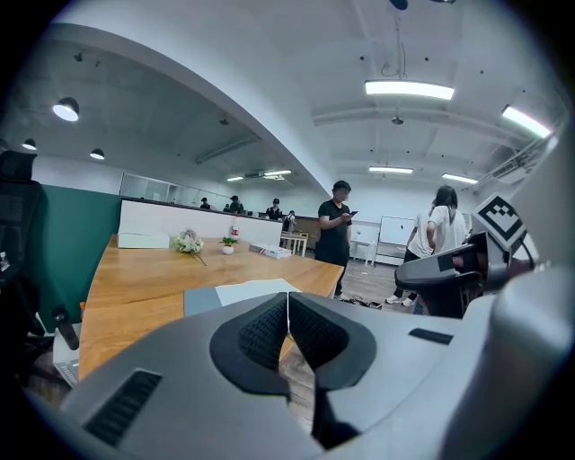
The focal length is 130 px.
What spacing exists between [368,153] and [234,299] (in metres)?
4.648

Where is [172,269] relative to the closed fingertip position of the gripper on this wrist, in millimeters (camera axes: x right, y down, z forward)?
(-371, 85, 242)

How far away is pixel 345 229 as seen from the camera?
158.3 cm

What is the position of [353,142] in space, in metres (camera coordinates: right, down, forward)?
(1.821, -2.294, 3.109)

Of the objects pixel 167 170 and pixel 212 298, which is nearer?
pixel 212 298

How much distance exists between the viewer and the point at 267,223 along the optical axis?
1658 mm

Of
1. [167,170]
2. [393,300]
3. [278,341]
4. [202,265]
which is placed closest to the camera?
[278,341]

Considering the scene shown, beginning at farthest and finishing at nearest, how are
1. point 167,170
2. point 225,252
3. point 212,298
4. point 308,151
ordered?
point 167,170
point 308,151
point 225,252
point 212,298

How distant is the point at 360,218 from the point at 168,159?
281.44 inches

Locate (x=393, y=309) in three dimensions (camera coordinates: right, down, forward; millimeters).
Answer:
(1536, 1178, 1458)

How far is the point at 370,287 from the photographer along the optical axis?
2260 mm

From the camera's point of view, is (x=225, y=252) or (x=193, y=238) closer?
(x=193, y=238)

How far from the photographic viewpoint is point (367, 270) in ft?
11.059

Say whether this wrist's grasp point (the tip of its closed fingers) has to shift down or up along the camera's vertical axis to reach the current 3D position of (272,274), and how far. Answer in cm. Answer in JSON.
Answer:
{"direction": "down", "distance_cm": 13.0}

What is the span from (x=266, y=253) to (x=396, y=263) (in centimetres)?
502.7

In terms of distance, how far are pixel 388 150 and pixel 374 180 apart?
4.729ft

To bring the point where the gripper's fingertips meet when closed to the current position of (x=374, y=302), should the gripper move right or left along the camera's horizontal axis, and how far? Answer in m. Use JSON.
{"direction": "right", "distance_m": 1.227}

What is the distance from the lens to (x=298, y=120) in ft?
7.025

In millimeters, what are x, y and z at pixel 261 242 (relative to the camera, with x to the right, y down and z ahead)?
(-291, 181, 1608)

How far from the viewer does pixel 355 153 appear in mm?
3532

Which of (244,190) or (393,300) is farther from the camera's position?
(244,190)

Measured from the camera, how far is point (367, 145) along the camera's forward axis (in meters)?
3.110

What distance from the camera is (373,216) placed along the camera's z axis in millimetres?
4265

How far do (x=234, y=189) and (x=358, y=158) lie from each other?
4990 mm

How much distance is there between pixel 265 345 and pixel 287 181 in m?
5.939

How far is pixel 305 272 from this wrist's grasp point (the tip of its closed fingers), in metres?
0.511

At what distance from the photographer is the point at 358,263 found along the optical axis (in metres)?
4.099
